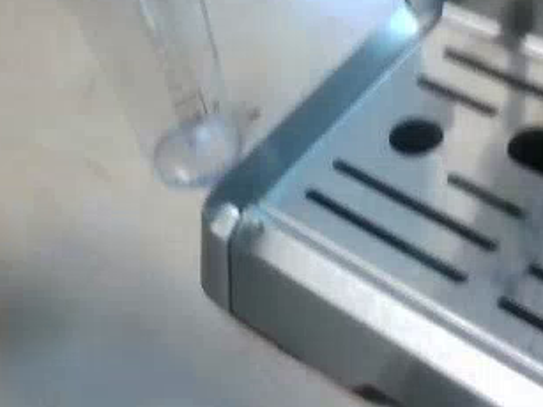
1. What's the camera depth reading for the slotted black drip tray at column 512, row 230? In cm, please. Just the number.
35.0
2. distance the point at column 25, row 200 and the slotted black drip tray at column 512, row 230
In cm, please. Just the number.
22.5
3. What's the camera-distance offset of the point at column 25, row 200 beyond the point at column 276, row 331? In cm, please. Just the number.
9.1
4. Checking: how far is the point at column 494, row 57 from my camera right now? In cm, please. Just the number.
39.9
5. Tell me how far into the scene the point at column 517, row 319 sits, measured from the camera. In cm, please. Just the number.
32.9
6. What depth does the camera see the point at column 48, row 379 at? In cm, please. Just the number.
41.3
